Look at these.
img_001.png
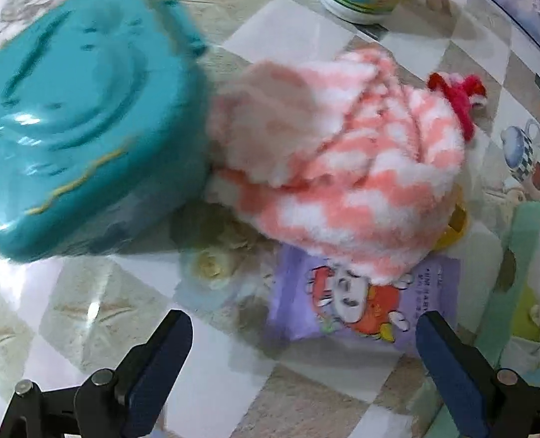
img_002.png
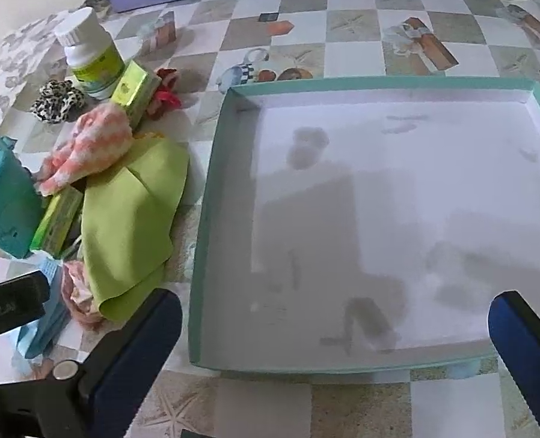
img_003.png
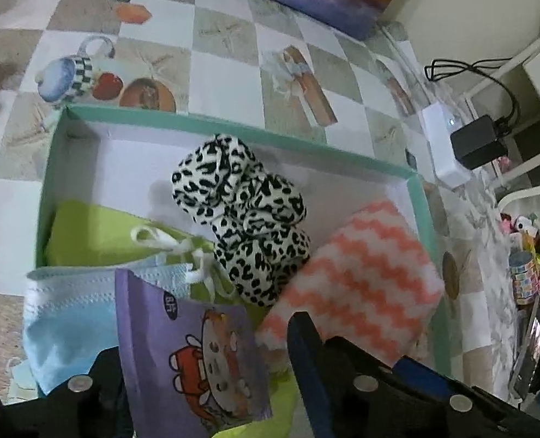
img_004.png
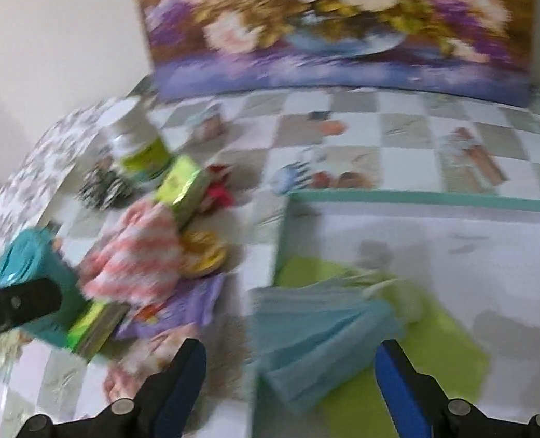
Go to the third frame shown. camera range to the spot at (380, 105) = 35.3 centimetres
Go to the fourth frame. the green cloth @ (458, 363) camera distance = 17.2 centimetres
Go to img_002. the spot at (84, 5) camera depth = 50.4 centimetres
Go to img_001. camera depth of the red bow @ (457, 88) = 15.1 centimetres
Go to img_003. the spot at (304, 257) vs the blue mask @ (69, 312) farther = the spot at (304, 257)
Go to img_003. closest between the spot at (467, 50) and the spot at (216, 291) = the spot at (216, 291)
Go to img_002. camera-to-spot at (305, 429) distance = 20.2 centimetres
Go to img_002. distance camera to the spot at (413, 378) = 20.5 centimetres
